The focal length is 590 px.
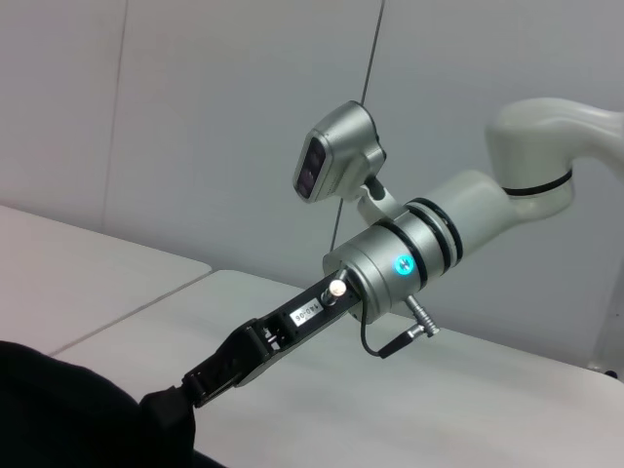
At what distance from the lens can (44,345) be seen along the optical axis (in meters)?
0.57

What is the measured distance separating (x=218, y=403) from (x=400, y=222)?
0.23m

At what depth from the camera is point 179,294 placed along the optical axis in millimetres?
772

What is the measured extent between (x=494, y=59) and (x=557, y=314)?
358 mm

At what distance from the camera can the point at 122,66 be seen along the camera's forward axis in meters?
0.91

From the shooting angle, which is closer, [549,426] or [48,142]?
[549,426]

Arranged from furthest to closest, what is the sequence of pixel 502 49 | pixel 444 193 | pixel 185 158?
pixel 185 158 > pixel 502 49 > pixel 444 193

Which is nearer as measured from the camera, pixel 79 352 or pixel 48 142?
pixel 79 352

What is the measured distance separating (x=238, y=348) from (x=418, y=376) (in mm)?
324

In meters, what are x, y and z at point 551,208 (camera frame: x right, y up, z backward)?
(0.198, 0.024, -0.482)

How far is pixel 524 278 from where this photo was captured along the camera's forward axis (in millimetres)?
832

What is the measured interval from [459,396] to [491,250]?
0.878ft

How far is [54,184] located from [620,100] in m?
0.84

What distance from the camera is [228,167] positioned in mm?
907

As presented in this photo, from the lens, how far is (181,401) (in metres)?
0.40

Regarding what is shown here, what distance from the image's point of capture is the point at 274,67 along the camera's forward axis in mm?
862

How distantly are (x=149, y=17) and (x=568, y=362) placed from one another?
778 mm

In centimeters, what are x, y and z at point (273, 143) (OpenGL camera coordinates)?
(-4.7, 14.0, -88.4)

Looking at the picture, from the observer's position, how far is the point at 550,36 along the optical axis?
0.78 metres

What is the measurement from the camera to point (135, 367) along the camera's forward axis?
1.858 ft

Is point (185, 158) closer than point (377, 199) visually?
No

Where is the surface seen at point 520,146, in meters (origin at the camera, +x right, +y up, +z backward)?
(0.167, 0.071, -0.466)

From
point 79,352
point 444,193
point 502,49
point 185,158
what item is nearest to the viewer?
point 444,193
